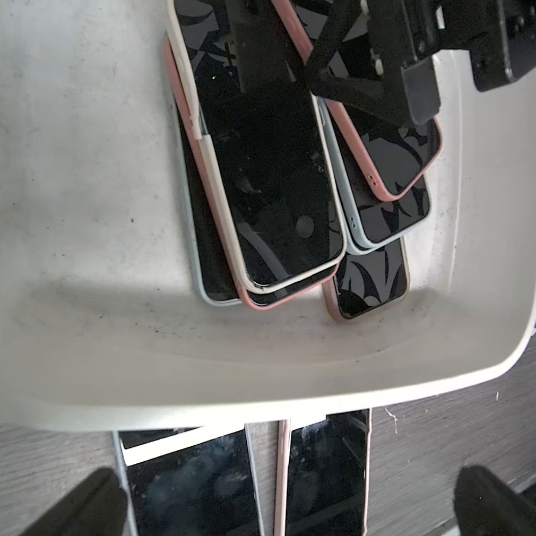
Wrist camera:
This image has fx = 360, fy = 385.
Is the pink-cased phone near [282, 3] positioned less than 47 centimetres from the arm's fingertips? Yes.
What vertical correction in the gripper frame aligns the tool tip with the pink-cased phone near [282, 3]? Up: 12.9 centimetres.
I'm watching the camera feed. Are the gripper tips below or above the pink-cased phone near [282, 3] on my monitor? Below.
